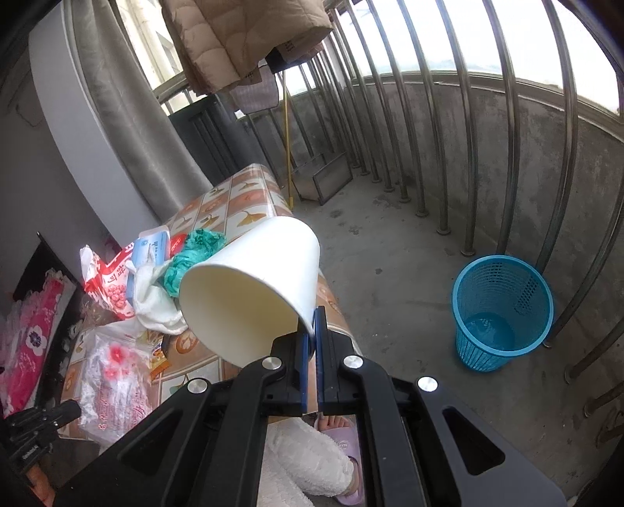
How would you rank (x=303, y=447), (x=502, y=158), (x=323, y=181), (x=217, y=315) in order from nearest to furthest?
(x=217, y=315) → (x=303, y=447) → (x=502, y=158) → (x=323, y=181)

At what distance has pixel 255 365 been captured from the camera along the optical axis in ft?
0.244

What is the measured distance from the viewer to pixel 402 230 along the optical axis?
960 mm

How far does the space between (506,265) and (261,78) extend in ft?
3.561

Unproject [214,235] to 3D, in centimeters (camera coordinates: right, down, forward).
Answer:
(-13.6, -2.9, 32.2)

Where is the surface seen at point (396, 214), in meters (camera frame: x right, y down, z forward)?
(0.402, -0.193, 1.052)

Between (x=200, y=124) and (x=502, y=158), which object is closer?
(x=502, y=158)

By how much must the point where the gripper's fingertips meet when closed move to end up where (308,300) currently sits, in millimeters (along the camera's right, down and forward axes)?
(-2, -16, -22)

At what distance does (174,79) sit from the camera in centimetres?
109.3

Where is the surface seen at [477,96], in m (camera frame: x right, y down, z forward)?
(0.496, -0.475, 0.460)

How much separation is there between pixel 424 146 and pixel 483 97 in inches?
14.92

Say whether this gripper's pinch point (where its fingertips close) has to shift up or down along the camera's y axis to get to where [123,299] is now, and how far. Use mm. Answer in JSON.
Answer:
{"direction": "down", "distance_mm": 40}

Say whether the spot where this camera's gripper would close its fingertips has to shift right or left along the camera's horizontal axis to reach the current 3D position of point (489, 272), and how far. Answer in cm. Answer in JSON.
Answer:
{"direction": "right", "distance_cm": 44.0}

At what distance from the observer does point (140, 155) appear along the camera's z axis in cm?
77.5

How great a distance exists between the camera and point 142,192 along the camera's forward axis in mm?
879

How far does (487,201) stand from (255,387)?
91.3 cm

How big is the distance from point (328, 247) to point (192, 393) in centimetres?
100.4

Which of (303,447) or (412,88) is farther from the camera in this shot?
(412,88)

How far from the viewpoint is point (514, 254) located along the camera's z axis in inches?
23.97

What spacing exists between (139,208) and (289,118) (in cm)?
114.2

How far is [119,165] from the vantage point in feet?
2.566

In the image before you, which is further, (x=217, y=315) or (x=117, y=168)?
(x=117, y=168)

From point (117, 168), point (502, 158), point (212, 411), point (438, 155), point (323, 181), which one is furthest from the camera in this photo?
point (323, 181)

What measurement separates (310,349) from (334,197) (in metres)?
1.323

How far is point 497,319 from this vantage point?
511 mm

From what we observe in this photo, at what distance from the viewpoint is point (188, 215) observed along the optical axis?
1.947ft

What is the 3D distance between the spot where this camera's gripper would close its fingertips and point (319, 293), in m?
0.128
